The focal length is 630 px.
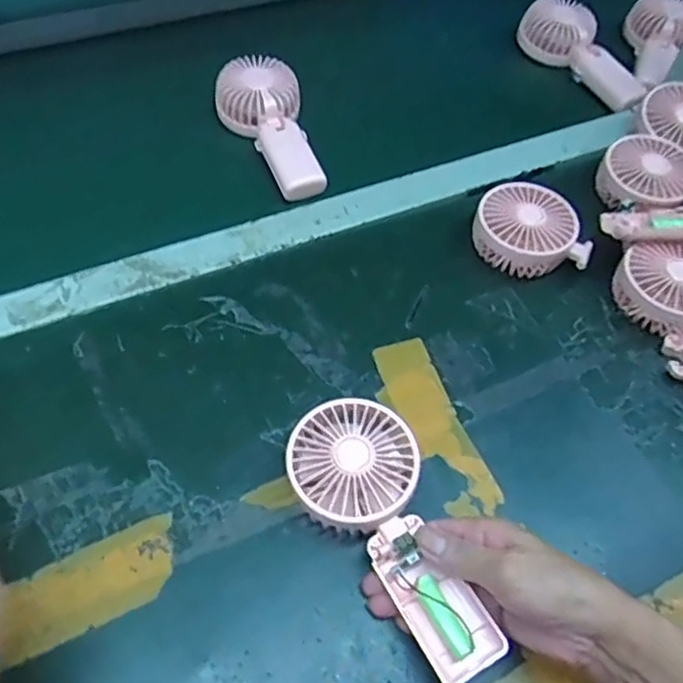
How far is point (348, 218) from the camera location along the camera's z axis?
0.60 m

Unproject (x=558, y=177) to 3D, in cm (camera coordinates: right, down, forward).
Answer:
(21.8, -16.6, 64.1)

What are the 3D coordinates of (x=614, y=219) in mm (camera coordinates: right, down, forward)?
(237, -106, 556)

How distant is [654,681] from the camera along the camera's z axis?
0.35m

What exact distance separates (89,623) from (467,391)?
0.31 metres

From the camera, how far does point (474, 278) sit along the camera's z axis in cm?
58.4

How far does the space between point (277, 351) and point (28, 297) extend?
0.710 feet

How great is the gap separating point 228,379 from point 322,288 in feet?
0.39

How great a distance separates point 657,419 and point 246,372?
0.33 m

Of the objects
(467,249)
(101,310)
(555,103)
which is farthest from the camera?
(555,103)

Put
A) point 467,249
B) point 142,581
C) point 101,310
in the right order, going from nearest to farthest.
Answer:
point 142,581, point 101,310, point 467,249

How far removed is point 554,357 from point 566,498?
4.75 inches

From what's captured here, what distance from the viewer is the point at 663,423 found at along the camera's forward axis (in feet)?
1.68

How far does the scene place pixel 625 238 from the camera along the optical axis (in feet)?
1.81

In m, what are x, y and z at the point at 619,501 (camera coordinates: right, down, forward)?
(0.202, 0.116, 0.476)

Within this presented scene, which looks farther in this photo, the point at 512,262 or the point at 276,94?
the point at 276,94

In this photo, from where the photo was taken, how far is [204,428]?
476mm

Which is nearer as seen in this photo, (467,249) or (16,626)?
(16,626)

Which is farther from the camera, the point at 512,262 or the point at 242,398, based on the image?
the point at 512,262

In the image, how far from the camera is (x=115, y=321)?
1.710 ft

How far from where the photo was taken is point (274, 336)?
1.738ft

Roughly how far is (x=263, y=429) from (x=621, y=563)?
267mm

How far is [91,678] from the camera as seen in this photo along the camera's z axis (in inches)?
15.13
